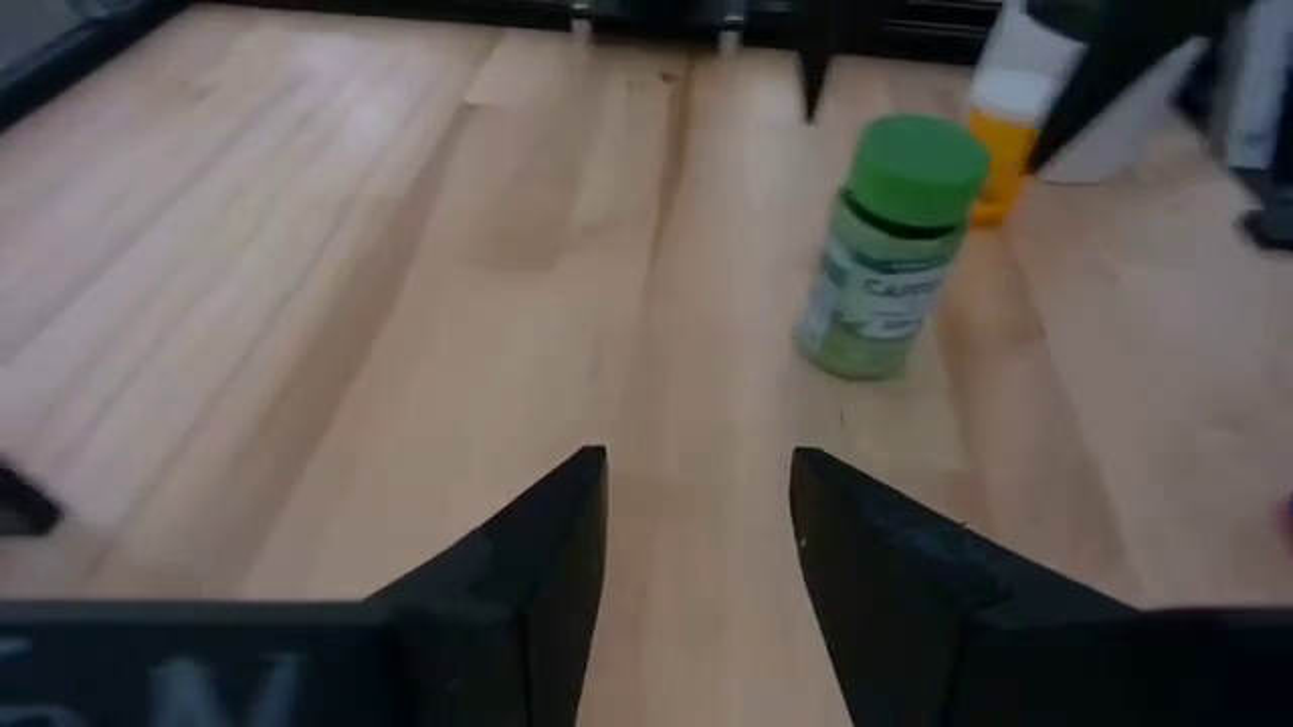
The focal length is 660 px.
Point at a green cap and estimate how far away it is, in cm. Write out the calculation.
Location: (918, 174)
Edge pixels: (857, 152), (980, 188)
Size in pixels = sqrt((980 - 857)^2 + (188 - 152)^2) = 128 px
True size: about 4.1 cm
Depth = focal length * true size / size in pixels = 660 * 4.1 / 128 = 21.1 cm
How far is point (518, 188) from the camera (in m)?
0.362
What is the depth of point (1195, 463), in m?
0.261
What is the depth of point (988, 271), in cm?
33.1
